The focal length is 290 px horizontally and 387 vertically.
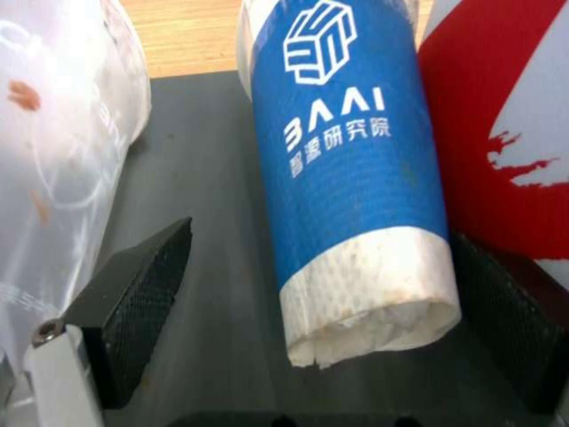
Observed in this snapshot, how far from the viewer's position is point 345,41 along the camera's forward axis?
95 millimetres

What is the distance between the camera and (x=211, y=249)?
0.14m

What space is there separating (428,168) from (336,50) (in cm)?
4.1

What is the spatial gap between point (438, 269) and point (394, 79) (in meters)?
0.05

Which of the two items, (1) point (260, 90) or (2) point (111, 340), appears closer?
(2) point (111, 340)

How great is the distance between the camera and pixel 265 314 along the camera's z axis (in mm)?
118

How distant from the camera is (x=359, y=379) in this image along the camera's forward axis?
10.5cm

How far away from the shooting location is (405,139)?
0.09 metres

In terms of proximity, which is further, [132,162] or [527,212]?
[132,162]

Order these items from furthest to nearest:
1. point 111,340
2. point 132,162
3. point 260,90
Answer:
point 132,162
point 260,90
point 111,340

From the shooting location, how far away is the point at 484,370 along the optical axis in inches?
4.29

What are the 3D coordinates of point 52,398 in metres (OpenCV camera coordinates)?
(-0.047, 0.028, 0.058)

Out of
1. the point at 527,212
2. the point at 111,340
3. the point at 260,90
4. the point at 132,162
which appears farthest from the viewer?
the point at 132,162

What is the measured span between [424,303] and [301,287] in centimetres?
3.4

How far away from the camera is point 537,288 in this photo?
0.08 meters

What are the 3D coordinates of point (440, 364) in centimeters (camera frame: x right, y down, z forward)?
(5.9, 4.3, 10.9)

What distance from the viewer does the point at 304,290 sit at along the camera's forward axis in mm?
86

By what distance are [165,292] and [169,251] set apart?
1.0 cm

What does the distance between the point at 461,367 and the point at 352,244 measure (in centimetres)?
6.9

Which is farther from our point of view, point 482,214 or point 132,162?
point 132,162

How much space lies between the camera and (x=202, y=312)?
117mm

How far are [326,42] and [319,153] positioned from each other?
3.0 centimetres

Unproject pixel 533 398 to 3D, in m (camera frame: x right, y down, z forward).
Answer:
(0.064, 0.036, 0.074)
